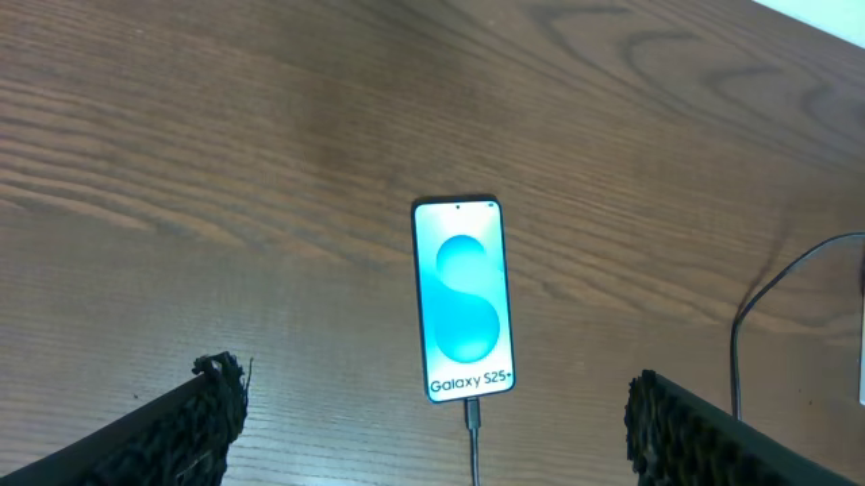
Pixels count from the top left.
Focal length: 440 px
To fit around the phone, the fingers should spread 0.076 m.
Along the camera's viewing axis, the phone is 0.355 m out.
